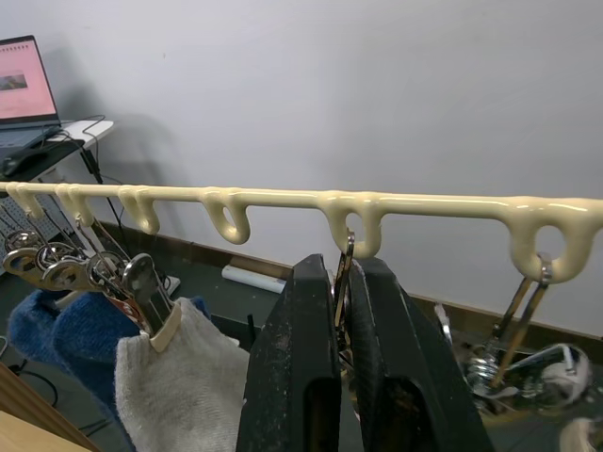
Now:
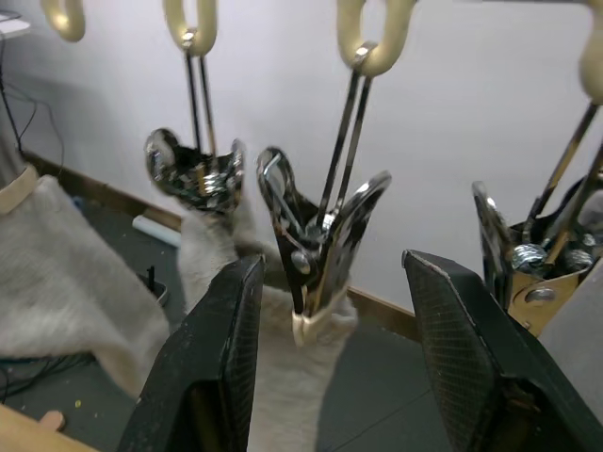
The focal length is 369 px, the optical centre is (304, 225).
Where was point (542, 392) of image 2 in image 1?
on the gripper
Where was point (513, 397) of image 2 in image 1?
on the gripper
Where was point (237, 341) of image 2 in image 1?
on the gripper
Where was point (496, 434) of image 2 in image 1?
on the gripper
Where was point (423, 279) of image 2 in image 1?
on the gripper
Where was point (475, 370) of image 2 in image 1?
on the gripper
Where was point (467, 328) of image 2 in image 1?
on the gripper
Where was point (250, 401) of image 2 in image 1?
on the gripper
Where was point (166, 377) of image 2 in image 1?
on the gripper
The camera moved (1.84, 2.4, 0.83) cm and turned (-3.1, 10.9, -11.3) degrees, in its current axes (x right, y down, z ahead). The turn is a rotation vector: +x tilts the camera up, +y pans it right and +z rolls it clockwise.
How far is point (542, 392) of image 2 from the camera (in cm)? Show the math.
In image 1: it moves with the camera, so can't triangulate
Depth ≈ 5.8 cm
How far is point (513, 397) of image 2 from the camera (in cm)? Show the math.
In image 1: it moves with the camera, so can't triangulate
Depth ≈ 6.0 cm
